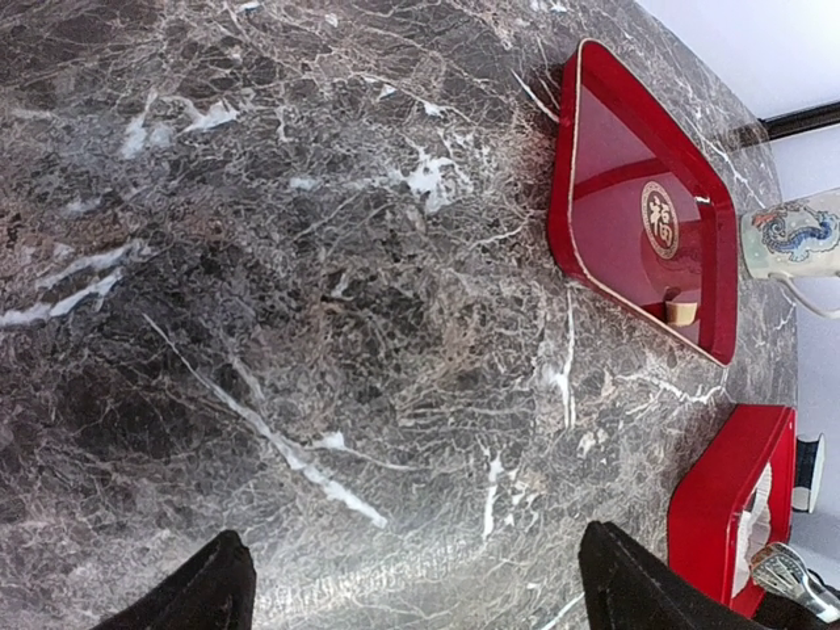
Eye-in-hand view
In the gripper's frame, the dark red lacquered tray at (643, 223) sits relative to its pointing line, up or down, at 3 centimetres up.
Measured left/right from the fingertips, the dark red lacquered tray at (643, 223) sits 15 centimetres to the right.
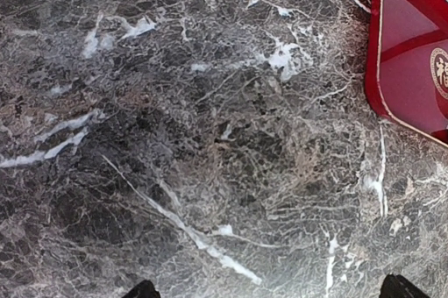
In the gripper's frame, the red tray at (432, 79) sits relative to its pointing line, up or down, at 3 centimetres up.
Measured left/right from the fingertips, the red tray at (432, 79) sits 16 centimetres to the right.
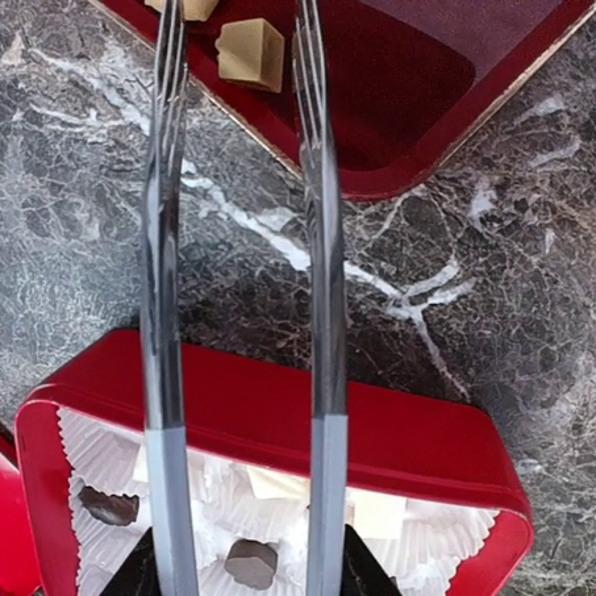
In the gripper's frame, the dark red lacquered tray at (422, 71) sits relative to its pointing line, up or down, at 11 centimetres up.
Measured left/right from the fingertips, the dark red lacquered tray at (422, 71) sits 6 centimetres to the right.
